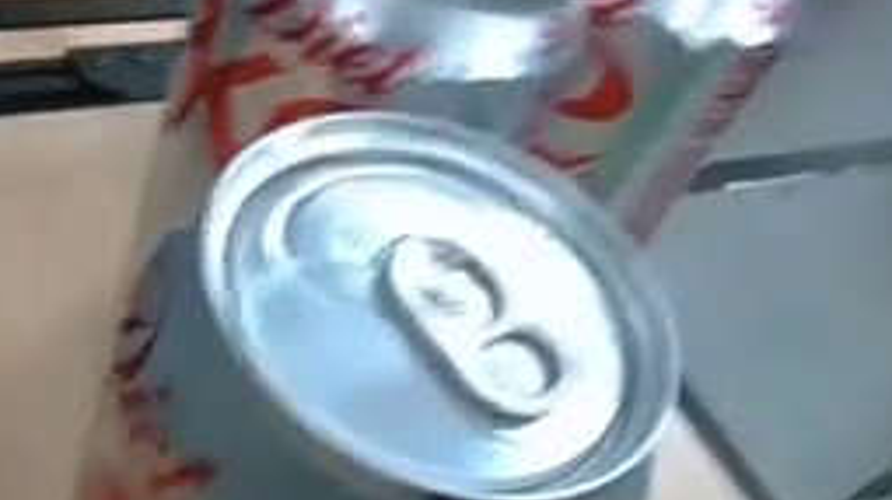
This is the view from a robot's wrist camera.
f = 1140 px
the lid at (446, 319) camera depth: 12.0 cm.
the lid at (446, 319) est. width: 5.5 cm.
